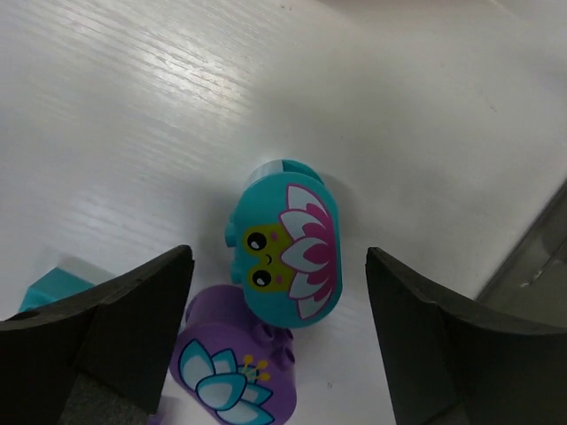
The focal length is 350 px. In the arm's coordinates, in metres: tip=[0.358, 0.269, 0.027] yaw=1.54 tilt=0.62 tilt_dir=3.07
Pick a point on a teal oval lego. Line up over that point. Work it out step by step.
Teal oval lego: pixel (282, 227)
Spot straight below the gripper: (277, 254)
Offset right in the picture ≈ 0.001 m
Offset up in the picture ≈ 0.018 m
Picture right, in the arm's axes = (cos(yaw), sin(yaw)) = (cos(1.54), sin(1.54)) = (0.031, 1.000)
Picture up, in the arm's axes = (-sin(yaw), cos(yaw)) = (-1.000, 0.031)
Move = offset right × picture right + offset up × picture up = 0.001 × (0.031, 1.000) + 0.018 × (-1.000, 0.031) = (-0.018, 0.002) m
Goal = tip + move = (0.358, 0.269) + (-0.018, 0.002) = (0.340, 0.271) m
Length of the move = √((-0.018)² + 0.002²) = 0.018 m
Already lined up (within 0.02 m)? 0.018 < 0.02, so yes
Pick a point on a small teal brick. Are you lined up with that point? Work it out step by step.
Small teal brick: pixel (58, 285)
Spot straight below the gripper: (277, 254)
Offset right in the picture ≈ -0.097 m
Offset up in the picture ≈ -0.014 m
Picture right, in the arm's axes = (cos(yaw), sin(yaw)) = (cos(1.54), sin(1.54)) = (0.031, 1.000)
Picture up, in the arm's axes = (-sin(yaw), cos(yaw)) = (-1.000, 0.031)
Move = offset right × picture right + offset up × picture up = -0.097 × (0.031, 1.000) + (-0.014) × (-1.000, 0.031) = (0.011, -0.097) m
Goal = tip + move = (0.358, 0.269) + (0.011, -0.097) = (0.369, 0.172) m
Length of the move = √(0.011² + (-0.097)²) = 0.098 m
Lined up (within 0.02 m)? 0.098 ≥ 0.02, so no
